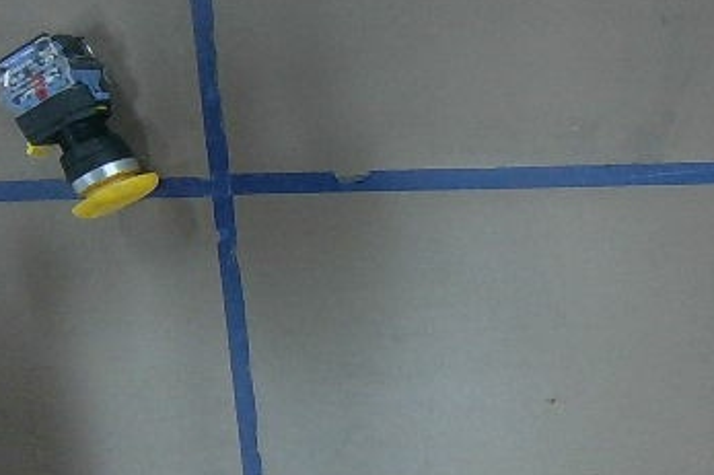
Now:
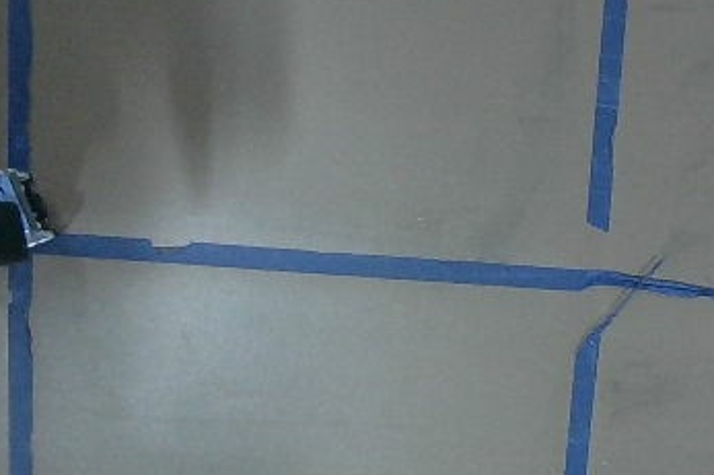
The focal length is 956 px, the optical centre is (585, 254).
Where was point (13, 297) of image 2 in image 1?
[221, 236]
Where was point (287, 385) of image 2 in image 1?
[468, 296]
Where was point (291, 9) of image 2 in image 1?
out of view
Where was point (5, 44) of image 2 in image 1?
[188, 5]
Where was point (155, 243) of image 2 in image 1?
[338, 175]
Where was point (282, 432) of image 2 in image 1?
[468, 340]
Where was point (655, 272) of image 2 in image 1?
out of view
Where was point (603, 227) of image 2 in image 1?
out of view
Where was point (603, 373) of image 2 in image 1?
out of view
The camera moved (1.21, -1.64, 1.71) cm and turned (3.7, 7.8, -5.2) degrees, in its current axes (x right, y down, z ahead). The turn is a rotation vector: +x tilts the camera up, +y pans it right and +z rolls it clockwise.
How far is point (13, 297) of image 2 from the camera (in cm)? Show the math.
Same point in image 1: (221, 236)
Lens distortion: small
Without the rotation = (221, 236) rotated by (-3.7, -7.8, 5.2) degrees = (64, 257)
Disparity in x = 64 - 13 = 51 px
Pixels from centre = 64 - 585 = -521 px
Depth = (focal length * move right - pixels from centre * move ahead) / disparity = (956 * 1.21 - (-521) * 1.71) / 51 = (1156.76 - (-890.91)) / 51 = 2047.67 / 51 = 40.2 cm
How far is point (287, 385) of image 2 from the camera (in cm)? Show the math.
Same point in image 1: (468, 296)
Lens distortion: small
Without the rotation = (468, 296) rotated by (-3.7, -7.8, 5.2) degrees = (326, 343)
Disparity in y = 343 - 385 = -42 px
Pixels from centre = 343 - 254 = 89 px
Depth = (focal length * move down - pixels from centre * move ahead) / disparity = (956 * (-1.64) - 89 * 1.71) / (-42) = (-1567.84 - 152.19) / (-42) = -1720.03 / (-42) = 41.0 cm
